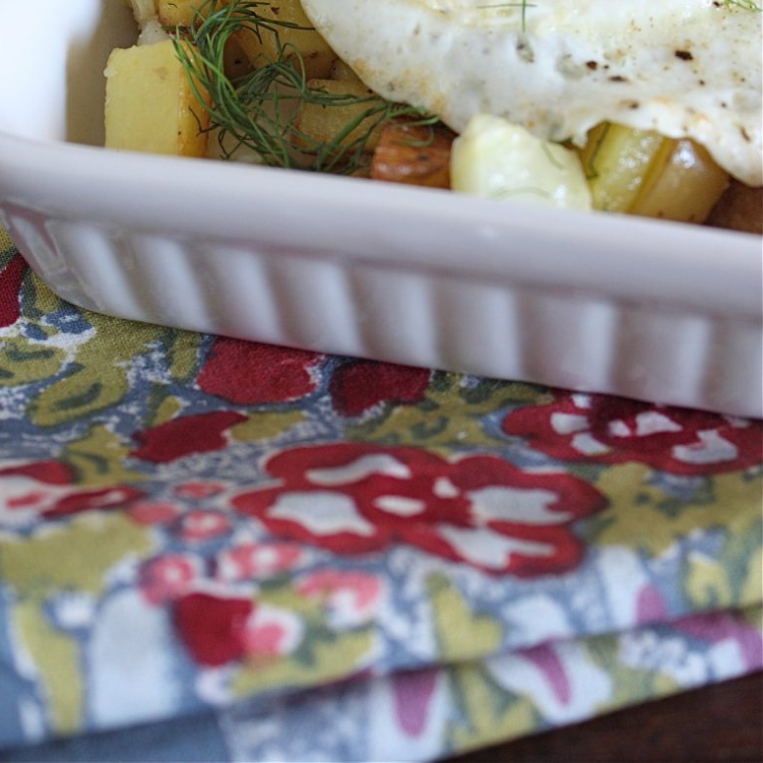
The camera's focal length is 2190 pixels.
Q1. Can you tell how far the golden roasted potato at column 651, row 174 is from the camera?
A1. Approximately 33.7 cm.

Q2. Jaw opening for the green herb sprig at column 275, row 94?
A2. About 2.5 cm across.

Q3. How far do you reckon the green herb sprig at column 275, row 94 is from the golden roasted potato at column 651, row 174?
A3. approx 6.9 cm

